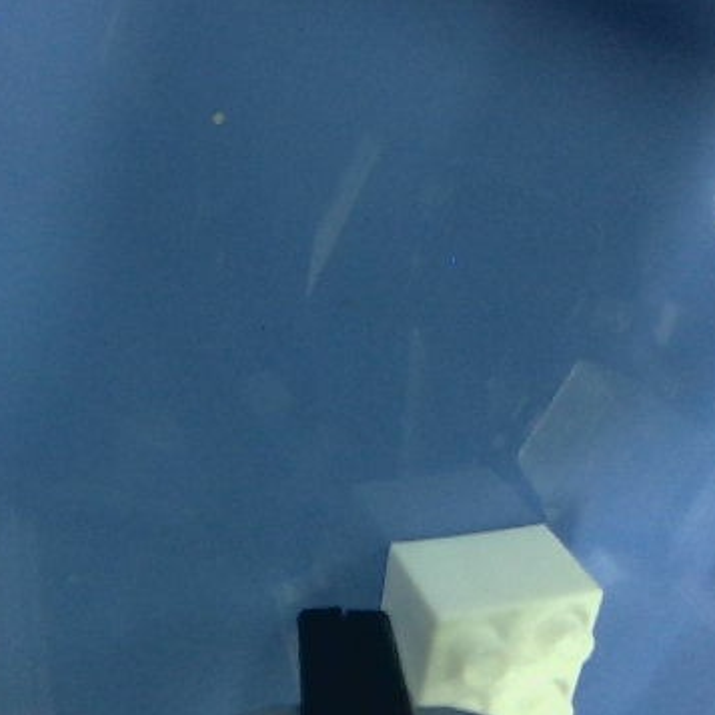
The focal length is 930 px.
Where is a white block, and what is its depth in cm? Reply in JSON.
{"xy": [493, 611], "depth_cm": 15.3}
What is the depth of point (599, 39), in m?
0.137
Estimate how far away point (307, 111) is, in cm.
12.8
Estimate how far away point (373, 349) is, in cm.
14.9
